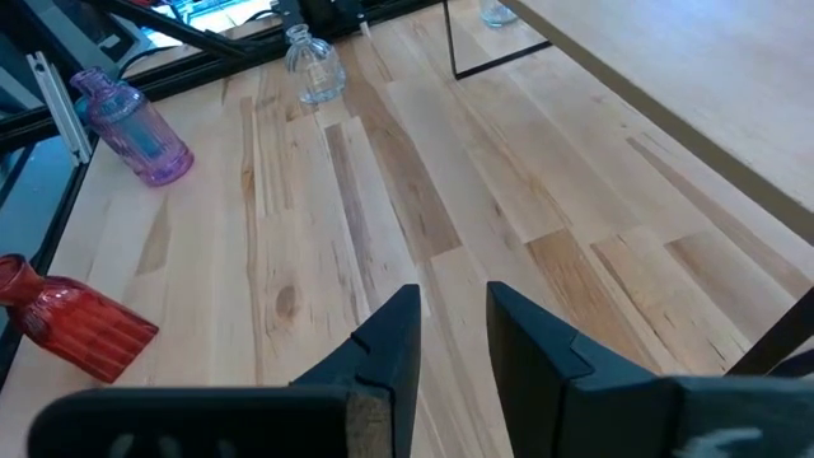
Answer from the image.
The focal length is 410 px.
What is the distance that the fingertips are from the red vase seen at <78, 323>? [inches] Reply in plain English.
Straight-line range from the fingertips to the red vase seen at <78, 323>: 12.6 inches.
